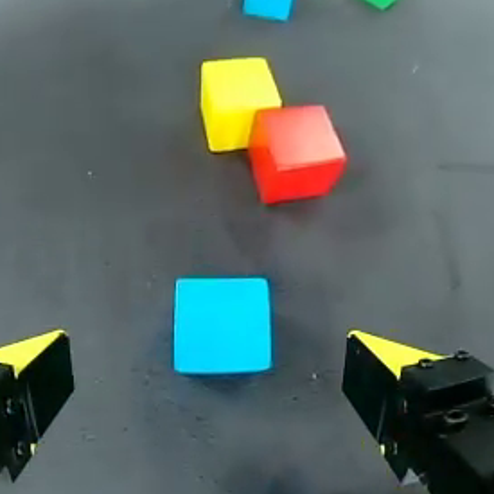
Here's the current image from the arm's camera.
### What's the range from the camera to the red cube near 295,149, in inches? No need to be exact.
Depth: 6 in.

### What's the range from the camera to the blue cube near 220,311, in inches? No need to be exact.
Depth: 5 in.

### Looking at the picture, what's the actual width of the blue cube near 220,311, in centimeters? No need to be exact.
Just about 3 cm.

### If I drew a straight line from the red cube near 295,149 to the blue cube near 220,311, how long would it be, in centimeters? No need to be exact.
Looks like 7 cm.

